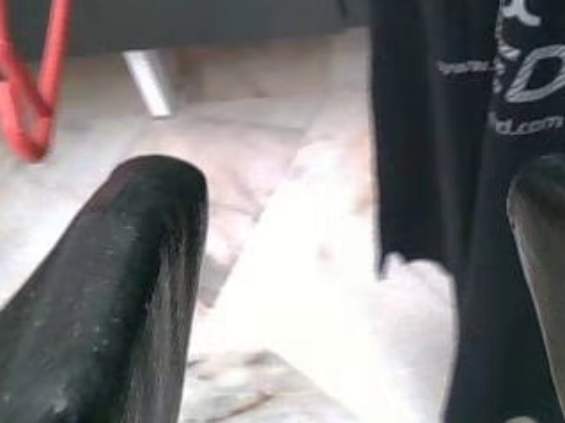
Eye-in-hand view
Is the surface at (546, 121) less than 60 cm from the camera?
Yes.
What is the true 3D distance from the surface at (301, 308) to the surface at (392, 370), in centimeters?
15.0 cm.
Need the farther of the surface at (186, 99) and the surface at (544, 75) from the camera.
The surface at (186, 99).
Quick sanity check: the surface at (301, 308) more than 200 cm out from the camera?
No.
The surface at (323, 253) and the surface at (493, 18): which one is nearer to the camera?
The surface at (493, 18).
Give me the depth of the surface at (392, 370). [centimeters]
89.2 cm.
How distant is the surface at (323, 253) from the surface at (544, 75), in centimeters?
66.2 cm.
